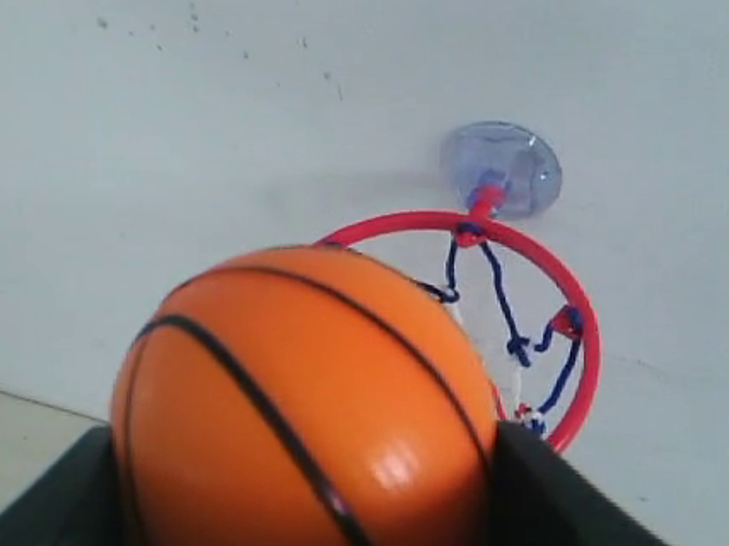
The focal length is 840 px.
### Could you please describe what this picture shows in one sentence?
An orange ball with black lines is held close to the camera in front of a small red hoop with a net, which is attached to a pale surface by a clear suction cup.

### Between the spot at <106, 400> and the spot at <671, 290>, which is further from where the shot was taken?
The spot at <106, 400>.

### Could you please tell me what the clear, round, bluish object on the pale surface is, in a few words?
A suction cup.

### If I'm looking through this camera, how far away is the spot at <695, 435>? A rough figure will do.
33 cm.

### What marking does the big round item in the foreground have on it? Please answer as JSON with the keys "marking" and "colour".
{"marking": "curved lines", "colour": "black"}

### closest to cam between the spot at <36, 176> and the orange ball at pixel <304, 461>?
The orange ball at pixel <304, 461>.

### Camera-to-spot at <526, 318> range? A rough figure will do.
32 cm.

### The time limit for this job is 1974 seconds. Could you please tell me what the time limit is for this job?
1974 seconds.

